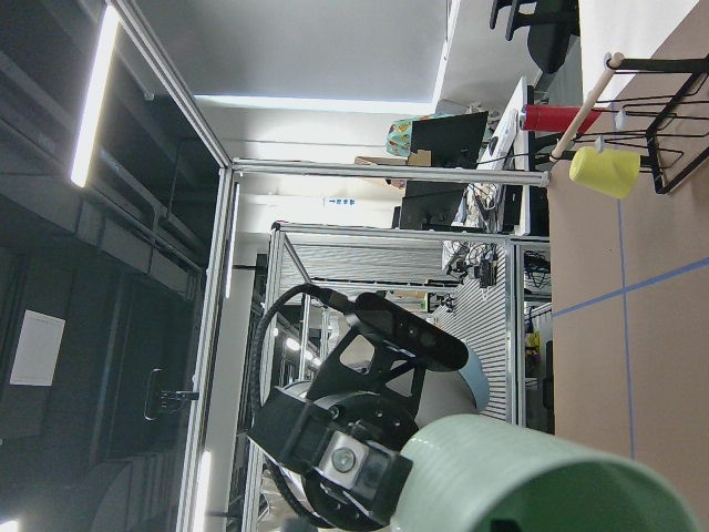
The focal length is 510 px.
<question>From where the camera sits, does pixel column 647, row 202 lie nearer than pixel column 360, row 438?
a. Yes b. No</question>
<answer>b</answer>
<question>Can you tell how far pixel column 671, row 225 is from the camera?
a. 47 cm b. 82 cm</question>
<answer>b</answer>
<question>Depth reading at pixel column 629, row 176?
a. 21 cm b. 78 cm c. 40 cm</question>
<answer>b</answer>
